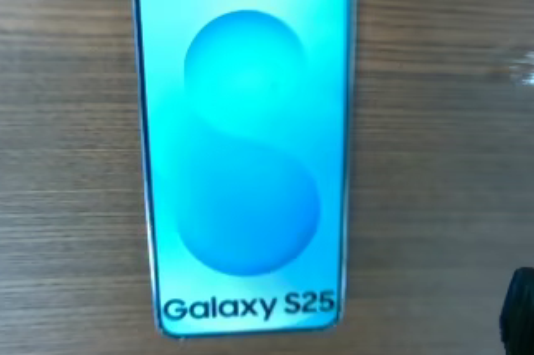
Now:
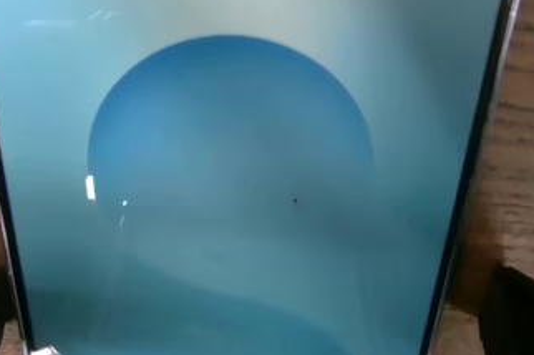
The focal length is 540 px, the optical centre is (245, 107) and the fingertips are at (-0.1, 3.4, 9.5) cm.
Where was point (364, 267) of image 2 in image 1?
[305, 120]
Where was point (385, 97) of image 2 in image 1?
[309, 34]
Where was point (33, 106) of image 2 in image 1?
[163, 50]
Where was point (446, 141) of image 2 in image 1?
[336, 54]
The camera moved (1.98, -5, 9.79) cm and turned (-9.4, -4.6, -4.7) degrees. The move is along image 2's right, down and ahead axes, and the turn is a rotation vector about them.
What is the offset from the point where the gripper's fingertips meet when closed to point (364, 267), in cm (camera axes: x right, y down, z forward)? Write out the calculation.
Match in image 1: (305, 120)
Lens distortion: small
With the camera's turn undone = (305, 120) rotated by (9.4, 4.6, 4.7) degrees = (353, 37)
Disparity in y = 37 - 267 = -230 px
Pixels from centre = 37 - 107 = -70 px
Depth = (focal length · move down - pixels from centre · move ahead) / disparity = (540 · (-5) - (-70) · 9.79) / (-230) = (-2700 - (-685.3)) / (-230) = -2014.7 / (-230) = 8.8 cm
Right of the camera = (x - centre x) · depth / focal length = (364 - 245) · 8.8 / 540 = 1.9 cm
Down from the camera = (y - centre y) · depth / focal length = (267 - 107) · 8.8 / 540 = 2.6 cm
From the fingertips = (right, down, depth) - fingertips = (1.9, 2.6, 8.8) - (-0.1, 3.4, 9.5) = (2.0, -0.8, -0.7) cm
Between the fingers? maybe
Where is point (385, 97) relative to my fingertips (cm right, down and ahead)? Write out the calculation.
Match in image 1: (309, 34)
Lens distortion: small
With the camera's turn undone = (309, 34) rotated by (9.4, 4.6, 4.7) degrees = (367, -53)
Disparity in y = -53 - 97 = -150 px
Pixels from centre = -53 - 107 = -160 px
Depth = (focal length · move down - pixels from centre · move ahead) / disparity = (540 · (-5) - (-160) · 9.79) / (-150) = (-2700 - (-1566.4)) / (-150) = -1133.6 / (-150) = 7.6 cm
Right of the camera = (x - centre x) · depth / focal length = (385 - 245) · 7.6 / 540 = 2.0 cm
Down from the camera = (y - centre y) · depth / focal length = (97 - 107) · 7.6 / 540 = -0.1 cm
From the fingertips = (right, down, depth) - fingertips = (2.0, -0.1, 7.6) - (-0.1, 3.4, 9.5) = (2.1, -3.5, -1.9) cm
Between the fingers? no
